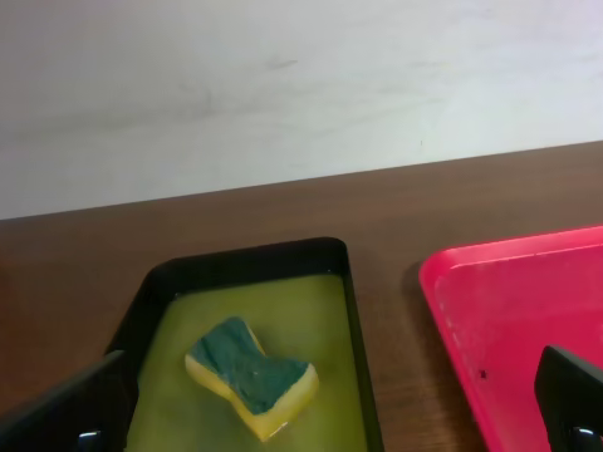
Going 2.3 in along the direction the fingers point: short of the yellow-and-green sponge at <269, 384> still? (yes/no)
yes
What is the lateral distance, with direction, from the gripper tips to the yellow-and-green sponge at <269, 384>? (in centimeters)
4.4 cm to the left
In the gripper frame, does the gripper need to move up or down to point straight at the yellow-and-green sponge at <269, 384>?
down
